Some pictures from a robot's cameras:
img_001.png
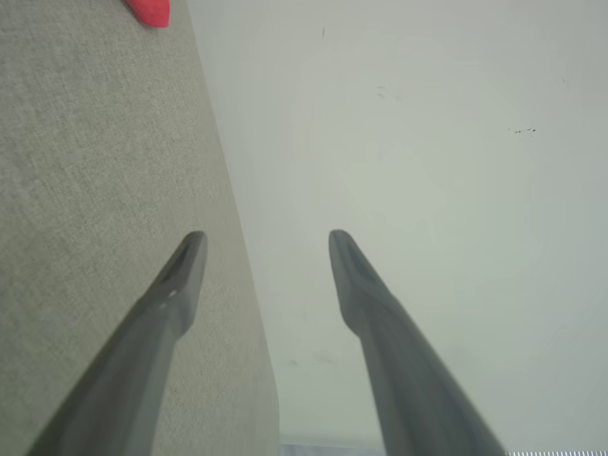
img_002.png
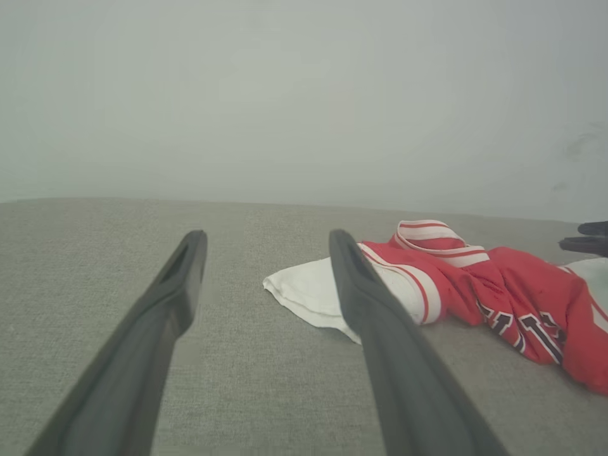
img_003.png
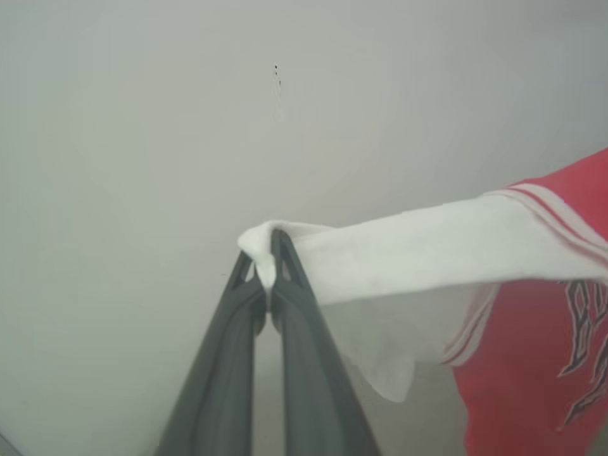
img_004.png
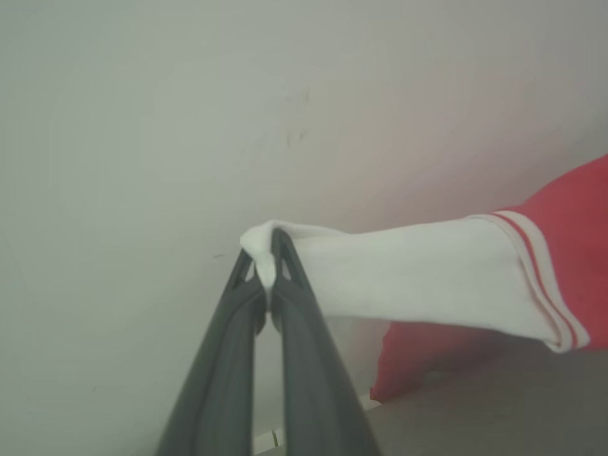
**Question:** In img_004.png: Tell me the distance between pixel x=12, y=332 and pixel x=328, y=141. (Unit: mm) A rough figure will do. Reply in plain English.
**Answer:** Looks like 374 millimeters.

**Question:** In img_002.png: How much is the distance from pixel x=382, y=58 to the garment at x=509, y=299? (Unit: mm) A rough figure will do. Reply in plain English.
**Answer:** Approximately 454 millimeters.

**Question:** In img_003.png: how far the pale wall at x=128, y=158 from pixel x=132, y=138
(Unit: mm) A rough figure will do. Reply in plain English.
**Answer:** ~28 millimeters

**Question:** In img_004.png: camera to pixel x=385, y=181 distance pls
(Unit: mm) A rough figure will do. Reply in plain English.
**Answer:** Roughly 313 millimeters.

